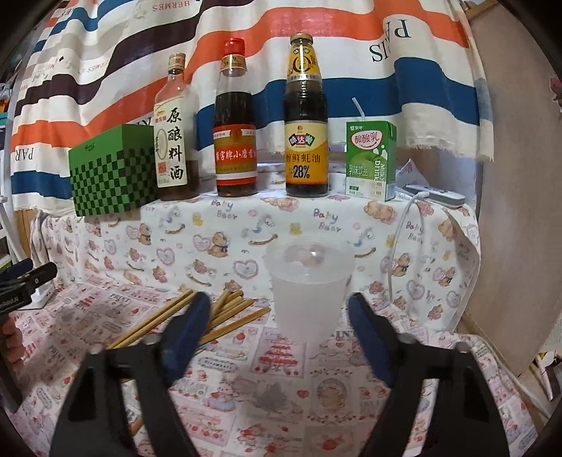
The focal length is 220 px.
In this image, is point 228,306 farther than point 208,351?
Yes

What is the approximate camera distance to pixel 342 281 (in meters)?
0.197

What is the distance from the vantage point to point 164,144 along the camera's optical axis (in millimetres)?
272

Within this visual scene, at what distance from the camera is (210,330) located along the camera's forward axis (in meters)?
0.242

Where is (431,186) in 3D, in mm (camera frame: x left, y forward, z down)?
(-294, 330, -98)

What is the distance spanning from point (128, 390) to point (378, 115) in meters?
0.474

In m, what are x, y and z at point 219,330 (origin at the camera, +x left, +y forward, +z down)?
(0.073, 0.237, 0.113)

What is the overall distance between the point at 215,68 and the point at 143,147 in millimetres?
169

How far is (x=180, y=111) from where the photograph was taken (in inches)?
9.99

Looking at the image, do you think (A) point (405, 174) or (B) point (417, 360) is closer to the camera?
(B) point (417, 360)

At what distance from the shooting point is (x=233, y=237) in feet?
0.933

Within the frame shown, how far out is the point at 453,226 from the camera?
0.775ft

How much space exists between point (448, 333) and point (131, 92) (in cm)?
65.3

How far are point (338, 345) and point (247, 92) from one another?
0.352m

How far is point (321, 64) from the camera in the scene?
0.241 metres

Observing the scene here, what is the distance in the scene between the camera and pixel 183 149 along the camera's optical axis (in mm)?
276

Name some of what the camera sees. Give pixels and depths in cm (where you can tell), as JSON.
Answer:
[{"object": "wooden board", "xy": [509, 211]}, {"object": "white cable", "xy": [396, 232]}, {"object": "green drink carton", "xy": [371, 158], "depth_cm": 25.3}, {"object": "translucent plastic cup", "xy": [309, 281], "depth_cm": 18.7}]

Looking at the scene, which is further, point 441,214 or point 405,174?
point 405,174
